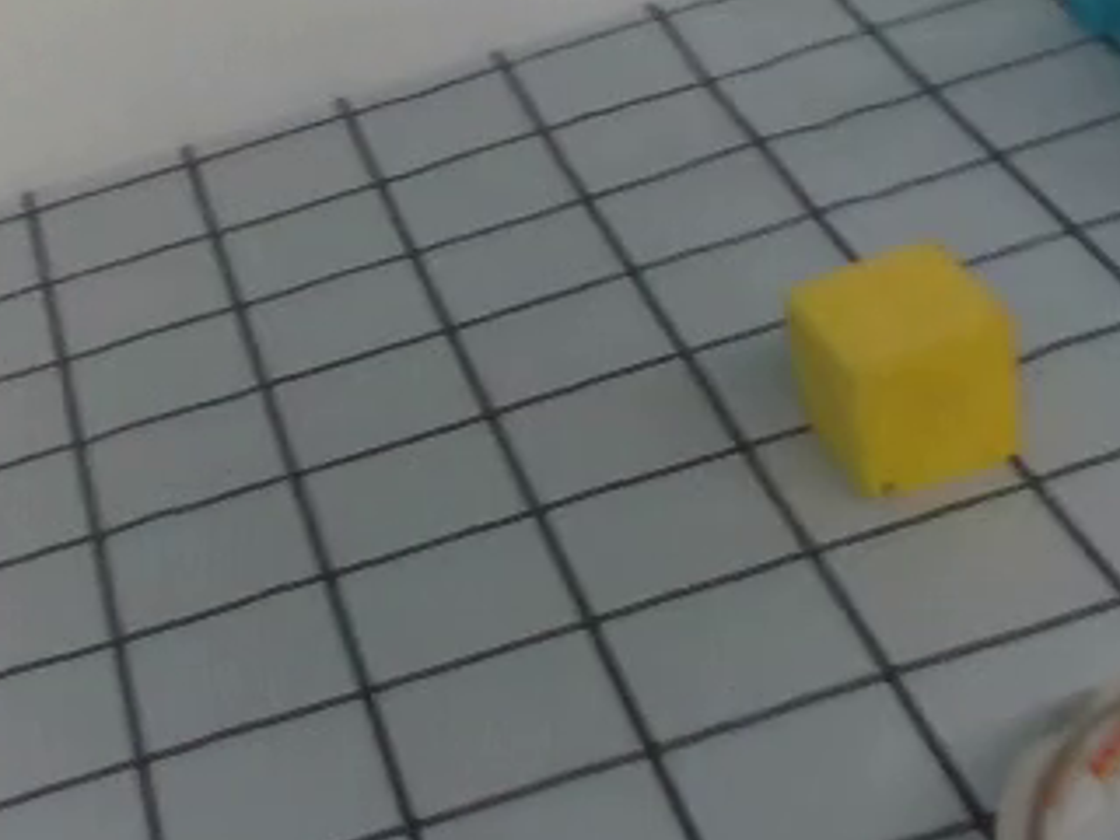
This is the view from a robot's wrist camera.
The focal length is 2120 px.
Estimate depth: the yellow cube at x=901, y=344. 46.4 cm
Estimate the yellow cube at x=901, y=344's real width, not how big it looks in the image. 5.1 cm
